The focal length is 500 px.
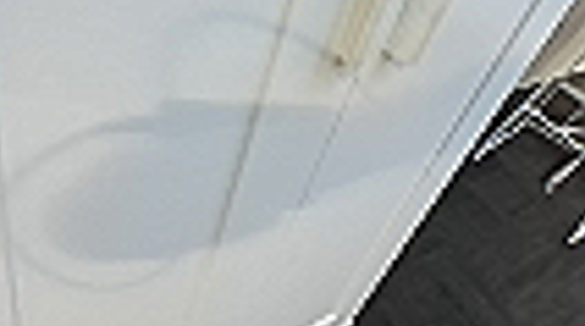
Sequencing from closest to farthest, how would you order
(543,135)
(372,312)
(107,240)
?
(107,240) < (372,312) < (543,135)

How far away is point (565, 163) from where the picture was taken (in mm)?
2104

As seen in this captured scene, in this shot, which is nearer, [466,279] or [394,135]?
[394,135]

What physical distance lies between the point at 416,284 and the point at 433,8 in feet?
3.745

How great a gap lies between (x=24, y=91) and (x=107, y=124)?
0.060 meters

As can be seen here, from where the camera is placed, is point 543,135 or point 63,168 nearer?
point 63,168

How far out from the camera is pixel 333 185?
61.8 centimetres

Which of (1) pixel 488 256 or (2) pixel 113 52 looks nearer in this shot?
(2) pixel 113 52

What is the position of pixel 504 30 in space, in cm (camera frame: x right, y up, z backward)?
(26.3, 16.4, -59.2)

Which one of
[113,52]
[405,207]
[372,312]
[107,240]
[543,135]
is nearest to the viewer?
[113,52]

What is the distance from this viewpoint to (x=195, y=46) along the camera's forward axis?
13.35 inches

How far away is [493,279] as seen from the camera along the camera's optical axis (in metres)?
1.508

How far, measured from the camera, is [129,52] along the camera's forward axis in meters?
0.313

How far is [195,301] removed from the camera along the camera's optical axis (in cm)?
62.4

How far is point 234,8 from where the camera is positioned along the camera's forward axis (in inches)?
13.15

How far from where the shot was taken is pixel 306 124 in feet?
1.583

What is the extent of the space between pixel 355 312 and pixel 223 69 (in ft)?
3.081

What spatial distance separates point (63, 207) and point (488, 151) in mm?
1916

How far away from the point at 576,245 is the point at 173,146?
5.765 ft

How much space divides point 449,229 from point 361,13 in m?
1.361

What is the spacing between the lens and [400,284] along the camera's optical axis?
140.3 centimetres

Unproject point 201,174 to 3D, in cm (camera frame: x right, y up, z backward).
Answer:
(-7.9, -1.0, -44.5)

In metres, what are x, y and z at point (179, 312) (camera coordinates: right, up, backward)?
(-0.137, -0.182, -0.615)
